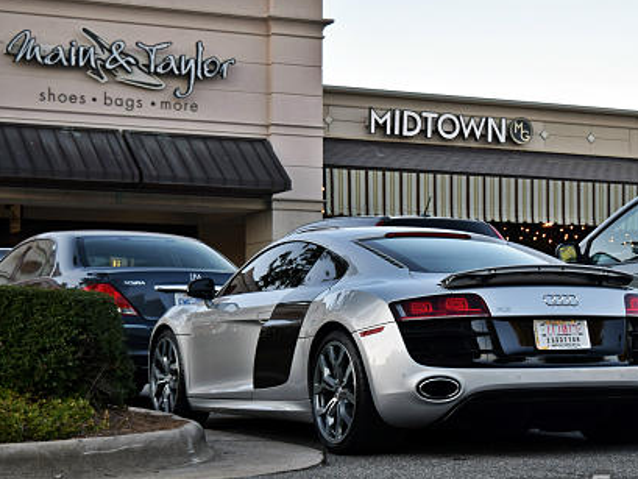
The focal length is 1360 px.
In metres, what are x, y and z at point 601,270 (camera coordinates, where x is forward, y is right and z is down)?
(7.56, 1.58, 0.18)

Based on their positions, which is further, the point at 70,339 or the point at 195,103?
the point at 195,103

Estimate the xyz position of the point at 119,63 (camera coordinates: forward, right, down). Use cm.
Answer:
(2535, -369, -327)

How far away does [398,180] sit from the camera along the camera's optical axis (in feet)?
89.2

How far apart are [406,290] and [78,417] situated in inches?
74.2

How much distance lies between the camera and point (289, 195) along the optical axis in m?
26.3

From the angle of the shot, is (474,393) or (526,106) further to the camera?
(526,106)

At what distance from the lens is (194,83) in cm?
2600

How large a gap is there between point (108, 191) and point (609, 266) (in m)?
16.1

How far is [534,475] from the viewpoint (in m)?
6.51

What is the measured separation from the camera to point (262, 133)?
26475 mm

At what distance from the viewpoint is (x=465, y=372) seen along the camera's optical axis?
7086 millimetres

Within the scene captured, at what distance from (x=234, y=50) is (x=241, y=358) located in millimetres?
18140

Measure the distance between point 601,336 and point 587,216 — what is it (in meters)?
22.0

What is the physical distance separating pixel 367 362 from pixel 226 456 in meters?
1.02

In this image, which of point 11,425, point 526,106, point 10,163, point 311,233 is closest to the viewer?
point 11,425

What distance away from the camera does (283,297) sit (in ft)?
27.6

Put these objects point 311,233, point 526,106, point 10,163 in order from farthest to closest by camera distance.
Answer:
point 526,106 → point 10,163 → point 311,233

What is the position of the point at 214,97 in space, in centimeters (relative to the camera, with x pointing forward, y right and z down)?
(2614, -200, -272)

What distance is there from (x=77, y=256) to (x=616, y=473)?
6.06 metres

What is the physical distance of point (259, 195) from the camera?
2609cm

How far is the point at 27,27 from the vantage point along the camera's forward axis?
82.0ft

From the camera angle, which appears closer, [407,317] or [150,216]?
[407,317]
